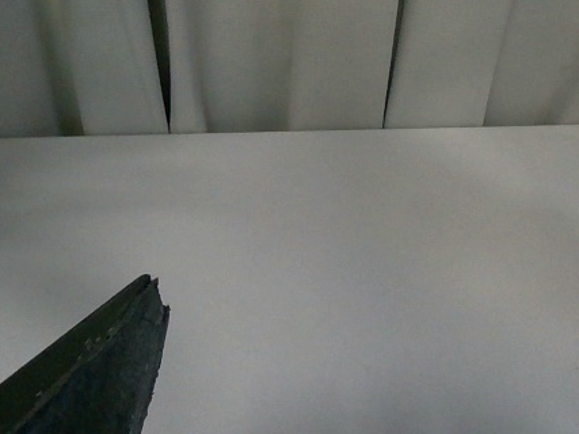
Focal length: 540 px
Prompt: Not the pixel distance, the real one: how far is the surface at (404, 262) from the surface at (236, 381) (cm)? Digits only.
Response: 15.1

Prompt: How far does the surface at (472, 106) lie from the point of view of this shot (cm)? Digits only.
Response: 52.1

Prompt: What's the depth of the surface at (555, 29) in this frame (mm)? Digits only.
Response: 478

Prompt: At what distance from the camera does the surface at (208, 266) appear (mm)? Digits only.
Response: 393

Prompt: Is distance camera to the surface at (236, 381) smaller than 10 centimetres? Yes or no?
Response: no

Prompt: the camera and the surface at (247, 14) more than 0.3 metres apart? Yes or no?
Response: yes

